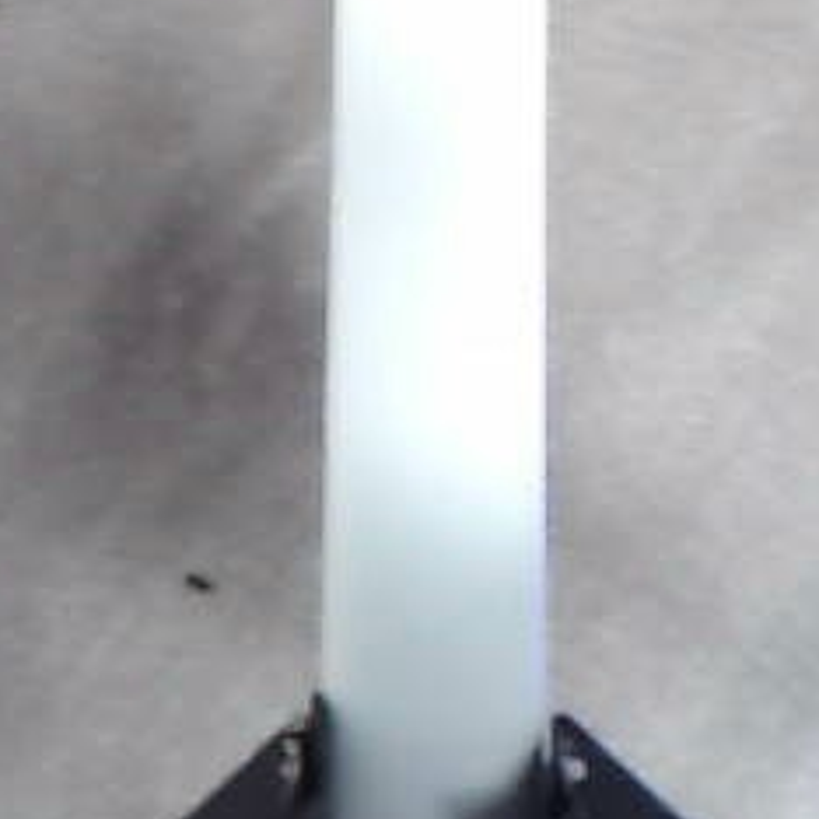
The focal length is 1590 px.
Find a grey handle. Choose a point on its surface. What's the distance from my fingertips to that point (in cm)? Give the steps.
Where the fingertips would meet: pixel (431, 771), depth ≈ 13.3 cm
Grey handle: pixel (435, 309), depth ≈ 11.7 cm
Ahead = object depth − fingertip depth = 11.7 − 13.3 = -1.6 cm
Right of the fingertips ≈ 0.0 cm
Down from the fingertips ≈ -3.7 cm
Distance = √(ahead² + right² + down²) = √((-1.6)² + 0.0² + (-3.7)²) = 4.0 cm
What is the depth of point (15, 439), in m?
0.286
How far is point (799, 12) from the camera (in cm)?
27.6
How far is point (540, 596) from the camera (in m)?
0.120
